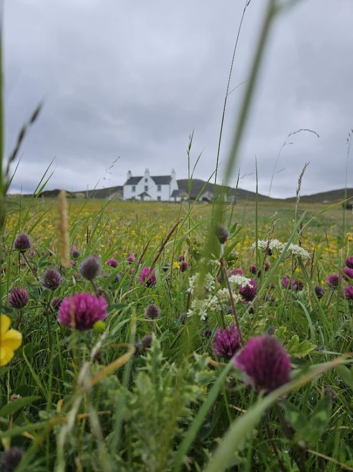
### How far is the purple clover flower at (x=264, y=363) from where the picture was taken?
I'd estimate 25.3 cm.

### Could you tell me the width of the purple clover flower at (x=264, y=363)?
Roughly 2.6 cm.

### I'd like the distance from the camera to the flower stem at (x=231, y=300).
Maybe 27.7 cm.

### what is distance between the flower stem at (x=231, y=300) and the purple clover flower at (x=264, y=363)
Looks like 4.4 cm.

